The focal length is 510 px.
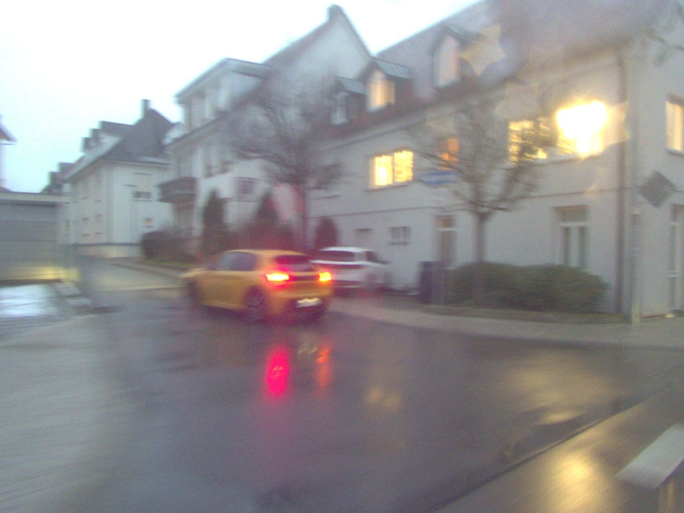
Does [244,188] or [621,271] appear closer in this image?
[621,271]

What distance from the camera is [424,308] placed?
12.3 meters

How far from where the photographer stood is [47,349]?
673 cm

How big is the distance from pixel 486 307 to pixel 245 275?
217 inches

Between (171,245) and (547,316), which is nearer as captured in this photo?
(547,316)

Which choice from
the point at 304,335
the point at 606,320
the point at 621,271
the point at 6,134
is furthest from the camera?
the point at 6,134

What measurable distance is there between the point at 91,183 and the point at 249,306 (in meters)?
36.3

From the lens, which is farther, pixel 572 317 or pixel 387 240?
pixel 387 240

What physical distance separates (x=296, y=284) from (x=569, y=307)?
6.68m

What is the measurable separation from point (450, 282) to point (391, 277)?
641 cm

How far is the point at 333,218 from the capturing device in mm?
23266

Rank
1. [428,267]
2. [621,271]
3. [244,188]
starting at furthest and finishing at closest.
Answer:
[244,188], [428,267], [621,271]

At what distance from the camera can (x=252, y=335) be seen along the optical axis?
27.8ft

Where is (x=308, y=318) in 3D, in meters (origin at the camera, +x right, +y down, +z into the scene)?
(-0.67, 1.20, 10.16)

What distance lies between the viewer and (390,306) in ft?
41.7

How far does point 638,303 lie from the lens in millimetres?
12720

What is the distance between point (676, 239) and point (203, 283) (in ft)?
38.4

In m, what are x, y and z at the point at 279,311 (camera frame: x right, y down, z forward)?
(-1.21, 1.01, 9.62)

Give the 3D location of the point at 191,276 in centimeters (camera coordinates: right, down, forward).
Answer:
(-354, 44, 1176)

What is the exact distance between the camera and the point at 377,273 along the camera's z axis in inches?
639

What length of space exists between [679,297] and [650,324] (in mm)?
2426

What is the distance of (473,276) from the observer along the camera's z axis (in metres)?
13.5

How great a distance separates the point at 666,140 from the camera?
42.4 ft
